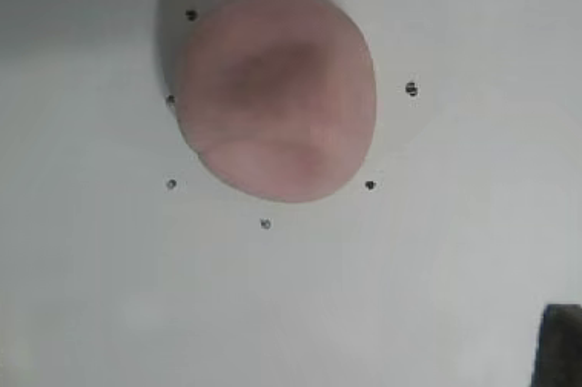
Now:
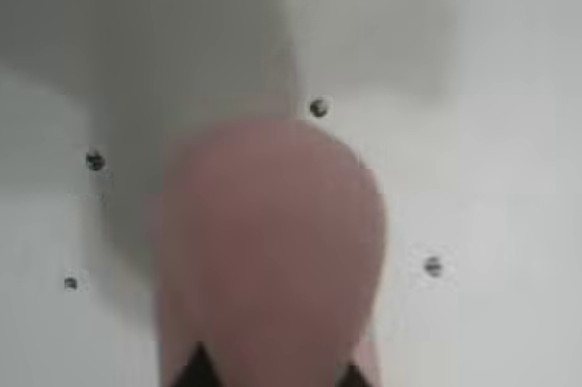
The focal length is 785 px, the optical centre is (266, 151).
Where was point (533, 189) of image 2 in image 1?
[463, 29]
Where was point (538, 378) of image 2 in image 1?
[474, 167]
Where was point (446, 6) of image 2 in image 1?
out of view
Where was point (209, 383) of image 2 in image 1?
on the gripper
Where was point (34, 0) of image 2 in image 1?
out of view
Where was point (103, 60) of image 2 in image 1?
out of view
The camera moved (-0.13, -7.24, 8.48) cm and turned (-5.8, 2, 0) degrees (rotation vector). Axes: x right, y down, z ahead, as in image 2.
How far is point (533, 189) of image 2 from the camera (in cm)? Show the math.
In image 1: (463, 29)
Lens distortion: small
Without the rotation = (463, 29) rotated by (5.8, -2, 0) degrees = (438, -53)
Disparity in y = -53 − 189 = -242 px
Pixels from centre = -53 − 151 = -204 px
Depth = (focal length × move down − pixels from centre × move ahead) / disparity = (785 × (-7.24) − (-204) × 8.48) / (-242) = (-5683.4 − (-1729.92)) / (-242) = -3953.48 / (-242) = 16.3 cm
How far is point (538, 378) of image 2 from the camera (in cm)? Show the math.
In image 1: (474, 167)
Lens distortion: small
Without the rotation = (474, 167) rotated by (5.8, -2, 0) degrees = (445, 88)
Disparity in y = 88 − 378 = -290 px
Pixels from centre = 88 − 151 = -63 px
Depth = (focal length × move down − pixels from centre × move ahead) / disparity = (785 × (-7.24) − (-63) × 8.48) / (-290) = (-5683.4 − (-534.24)) / (-290) = -5149.16 / (-290) = 17.8 cm
